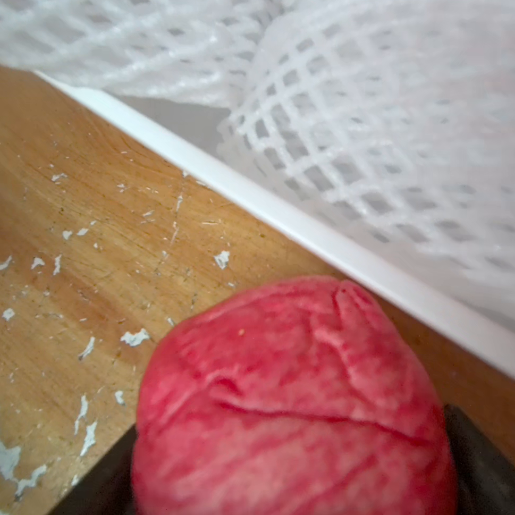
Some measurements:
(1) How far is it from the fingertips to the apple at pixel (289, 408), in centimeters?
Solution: 3.5
